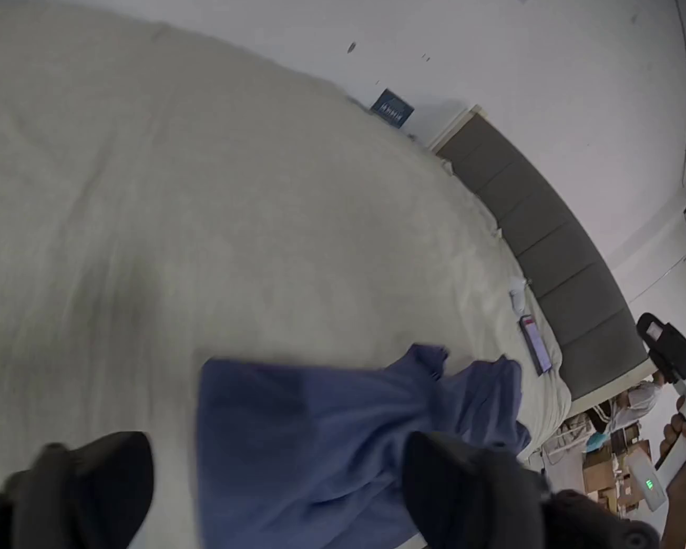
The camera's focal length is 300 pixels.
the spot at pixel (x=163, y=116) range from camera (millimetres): 275
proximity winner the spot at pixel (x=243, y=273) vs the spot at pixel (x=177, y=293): spot at pixel (x=177, y=293)
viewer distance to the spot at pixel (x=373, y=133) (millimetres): 784
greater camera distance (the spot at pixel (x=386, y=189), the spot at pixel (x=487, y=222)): spot at pixel (x=487, y=222)
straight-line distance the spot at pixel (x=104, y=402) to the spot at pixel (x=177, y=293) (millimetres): 90
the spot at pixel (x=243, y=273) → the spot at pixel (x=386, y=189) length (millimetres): 395
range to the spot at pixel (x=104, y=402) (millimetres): 114
